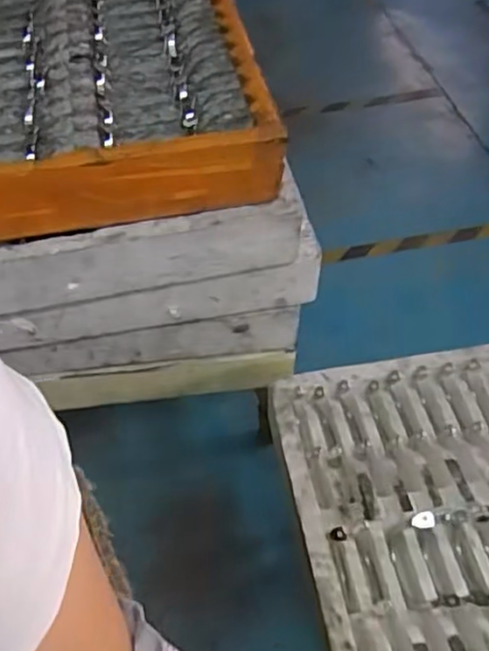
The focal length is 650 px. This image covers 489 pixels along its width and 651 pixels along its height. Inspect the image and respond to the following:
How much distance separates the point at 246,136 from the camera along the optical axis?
0.610 m

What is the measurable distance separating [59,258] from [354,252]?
132.3 cm

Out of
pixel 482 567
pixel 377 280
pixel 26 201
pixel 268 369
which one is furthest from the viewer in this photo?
pixel 377 280

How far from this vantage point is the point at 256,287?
774 mm

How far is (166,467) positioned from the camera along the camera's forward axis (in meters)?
1.413

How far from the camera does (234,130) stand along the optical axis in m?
0.627

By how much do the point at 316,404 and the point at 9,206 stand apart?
483mm

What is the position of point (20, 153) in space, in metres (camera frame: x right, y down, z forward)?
(-0.229, -0.178, 0.633)

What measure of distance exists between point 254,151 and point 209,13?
0.848 feet

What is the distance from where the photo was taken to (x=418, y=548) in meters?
0.772

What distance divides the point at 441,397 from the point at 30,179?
1.973 feet

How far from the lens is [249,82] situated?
2.219ft

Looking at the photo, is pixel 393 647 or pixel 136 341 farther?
pixel 136 341

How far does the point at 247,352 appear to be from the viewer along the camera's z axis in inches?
35.09

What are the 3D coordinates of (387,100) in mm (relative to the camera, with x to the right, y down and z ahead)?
(513, -835, 2372)

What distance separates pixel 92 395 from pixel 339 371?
13.57 inches

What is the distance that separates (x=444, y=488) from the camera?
0.799 metres

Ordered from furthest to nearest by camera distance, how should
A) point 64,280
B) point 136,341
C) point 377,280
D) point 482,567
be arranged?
point 377,280 → point 136,341 → point 482,567 → point 64,280

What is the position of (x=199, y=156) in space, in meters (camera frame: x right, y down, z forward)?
(-0.044, -0.163, 0.605)

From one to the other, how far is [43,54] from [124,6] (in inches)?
6.39

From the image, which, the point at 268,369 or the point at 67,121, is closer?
the point at 67,121

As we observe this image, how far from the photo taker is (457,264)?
6.288ft

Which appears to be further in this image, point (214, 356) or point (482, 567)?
point (214, 356)
